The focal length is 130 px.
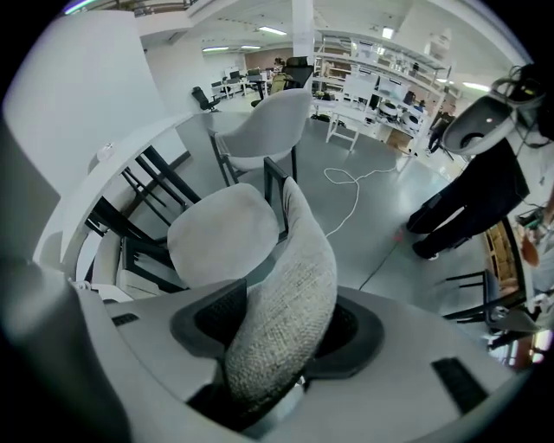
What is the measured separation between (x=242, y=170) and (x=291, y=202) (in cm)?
56.6

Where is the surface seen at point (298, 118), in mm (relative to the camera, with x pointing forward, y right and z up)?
(443, 81, 395)

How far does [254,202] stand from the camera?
489mm

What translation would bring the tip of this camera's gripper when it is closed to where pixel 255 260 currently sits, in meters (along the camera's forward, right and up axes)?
(0.295, -0.064, -0.085)

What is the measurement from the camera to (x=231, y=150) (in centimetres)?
50.9

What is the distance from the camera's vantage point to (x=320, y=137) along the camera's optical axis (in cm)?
163.8

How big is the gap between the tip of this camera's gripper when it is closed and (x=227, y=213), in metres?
0.404

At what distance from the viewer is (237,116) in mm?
2358

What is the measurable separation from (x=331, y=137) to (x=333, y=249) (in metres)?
1.663

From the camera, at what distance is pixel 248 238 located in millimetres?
423

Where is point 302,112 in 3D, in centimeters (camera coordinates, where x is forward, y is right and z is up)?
(42.7, 9.7, 41.5)

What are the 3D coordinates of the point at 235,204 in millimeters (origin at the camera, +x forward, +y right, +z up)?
(481, -160, 51)

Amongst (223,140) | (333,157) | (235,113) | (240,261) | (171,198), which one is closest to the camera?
(240,261)

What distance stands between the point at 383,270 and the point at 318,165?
1.121 metres

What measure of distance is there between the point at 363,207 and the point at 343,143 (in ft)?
3.672

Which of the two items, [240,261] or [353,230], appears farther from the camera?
[353,230]

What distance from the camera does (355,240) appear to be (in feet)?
2.819

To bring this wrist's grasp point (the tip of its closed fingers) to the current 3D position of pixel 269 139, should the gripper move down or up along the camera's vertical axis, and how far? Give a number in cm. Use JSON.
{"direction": "up", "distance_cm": 36.8}

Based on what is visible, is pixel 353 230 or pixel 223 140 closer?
pixel 223 140

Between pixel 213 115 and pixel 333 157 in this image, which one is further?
pixel 213 115

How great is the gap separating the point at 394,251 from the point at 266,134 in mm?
1158

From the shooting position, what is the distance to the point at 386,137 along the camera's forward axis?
1.734 metres

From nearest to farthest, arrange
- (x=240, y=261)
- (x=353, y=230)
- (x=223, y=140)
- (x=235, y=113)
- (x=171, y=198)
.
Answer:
1. (x=240, y=261)
2. (x=223, y=140)
3. (x=353, y=230)
4. (x=171, y=198)
5. (x=235, y=113)

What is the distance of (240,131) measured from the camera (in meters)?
0.428

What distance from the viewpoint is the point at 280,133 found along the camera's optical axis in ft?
1.543

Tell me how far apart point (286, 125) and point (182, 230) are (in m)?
0.567

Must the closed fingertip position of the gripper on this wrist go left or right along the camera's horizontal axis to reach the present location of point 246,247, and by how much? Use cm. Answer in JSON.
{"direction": "left", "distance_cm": 9.6}
